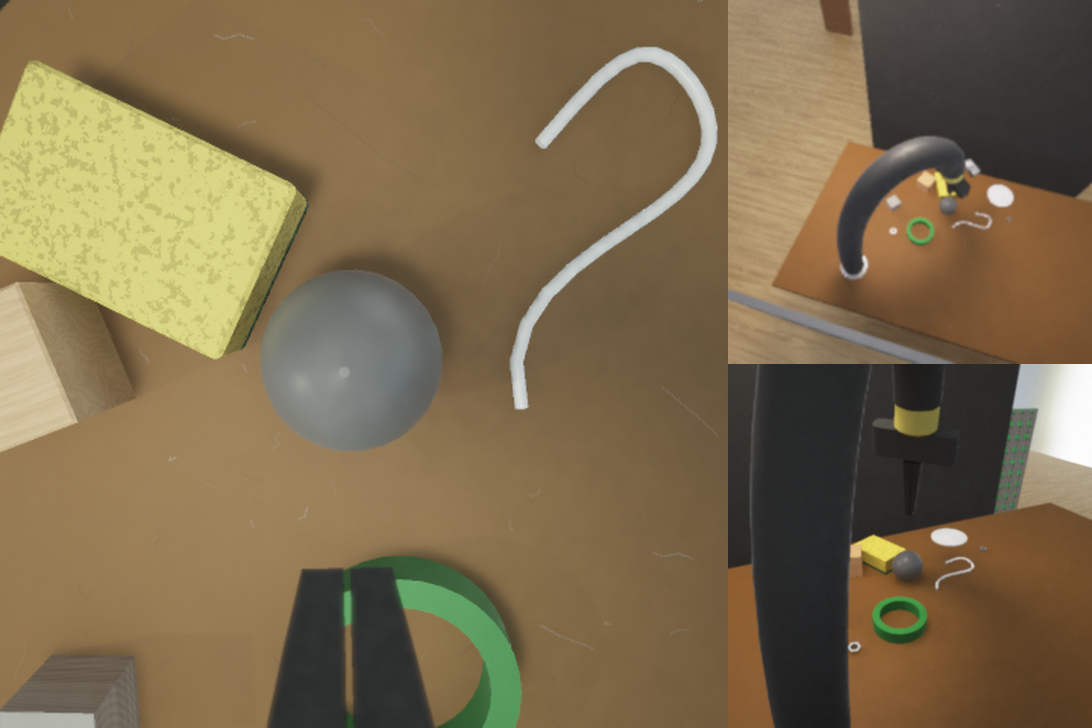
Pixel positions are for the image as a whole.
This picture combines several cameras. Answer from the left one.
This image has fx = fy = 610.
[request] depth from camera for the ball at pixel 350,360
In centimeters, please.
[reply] About 20.4 centimeters.
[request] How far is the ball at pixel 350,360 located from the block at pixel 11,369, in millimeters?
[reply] Just about 129 millimeters.
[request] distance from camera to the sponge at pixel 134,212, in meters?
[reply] I'd estimate 0.231 meters.
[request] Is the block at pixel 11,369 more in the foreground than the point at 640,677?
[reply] yes
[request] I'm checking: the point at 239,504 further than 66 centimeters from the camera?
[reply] no
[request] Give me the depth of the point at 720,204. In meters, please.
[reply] Maybe 0.261 meters.
